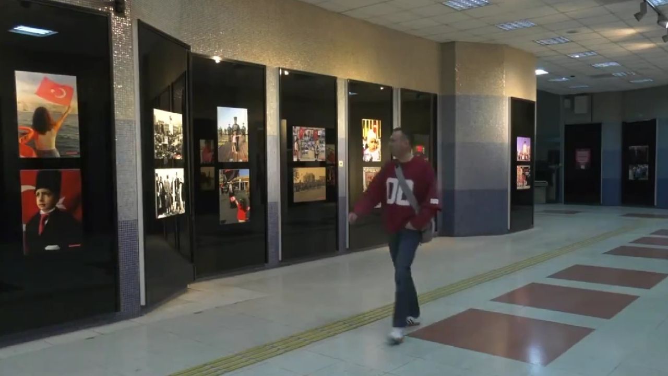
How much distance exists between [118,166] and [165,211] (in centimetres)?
86

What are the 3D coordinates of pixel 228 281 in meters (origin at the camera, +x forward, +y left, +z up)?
(7.02, 1.37, -1.22)

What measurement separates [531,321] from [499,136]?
6.99m

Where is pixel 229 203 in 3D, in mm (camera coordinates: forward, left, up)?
(7309, 1414, -208)

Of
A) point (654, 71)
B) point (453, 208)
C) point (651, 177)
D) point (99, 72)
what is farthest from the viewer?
point (651, 177)

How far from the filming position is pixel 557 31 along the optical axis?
34.2 ft

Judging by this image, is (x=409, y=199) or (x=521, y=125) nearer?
(x=409, y=199)

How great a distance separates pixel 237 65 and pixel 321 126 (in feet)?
5.99

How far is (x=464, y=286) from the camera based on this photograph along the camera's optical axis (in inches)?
259

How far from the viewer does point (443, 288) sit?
21.3 feet

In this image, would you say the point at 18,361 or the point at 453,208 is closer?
the point at 18,361

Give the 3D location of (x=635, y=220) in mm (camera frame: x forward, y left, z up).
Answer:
(14594, -8134, -866)

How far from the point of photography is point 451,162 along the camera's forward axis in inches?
444

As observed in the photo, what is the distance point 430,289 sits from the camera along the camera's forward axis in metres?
6.49

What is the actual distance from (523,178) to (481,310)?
7431 mm

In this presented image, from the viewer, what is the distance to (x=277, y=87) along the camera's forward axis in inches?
310

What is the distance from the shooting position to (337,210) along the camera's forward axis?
8.98m

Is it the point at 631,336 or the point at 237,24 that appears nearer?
the point at 631,336

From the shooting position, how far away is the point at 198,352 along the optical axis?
4312 millimetres

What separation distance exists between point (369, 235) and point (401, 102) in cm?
263

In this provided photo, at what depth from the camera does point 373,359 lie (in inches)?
163

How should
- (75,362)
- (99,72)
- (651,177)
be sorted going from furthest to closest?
(651,177) > (99,72) > (75,362)

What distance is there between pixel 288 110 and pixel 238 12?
1.56m
